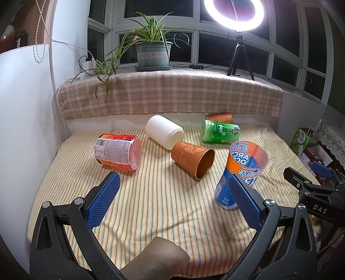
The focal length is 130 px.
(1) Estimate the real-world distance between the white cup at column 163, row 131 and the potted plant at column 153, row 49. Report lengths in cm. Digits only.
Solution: 30.6
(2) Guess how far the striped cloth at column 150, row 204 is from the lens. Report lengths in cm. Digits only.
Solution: 22.9
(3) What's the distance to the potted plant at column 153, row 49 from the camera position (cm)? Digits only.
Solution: 39.8
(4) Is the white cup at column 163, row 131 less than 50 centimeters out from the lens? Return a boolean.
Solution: true
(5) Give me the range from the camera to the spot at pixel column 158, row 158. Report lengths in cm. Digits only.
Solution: 34.1
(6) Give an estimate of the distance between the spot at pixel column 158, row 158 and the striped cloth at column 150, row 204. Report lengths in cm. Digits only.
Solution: 13.4
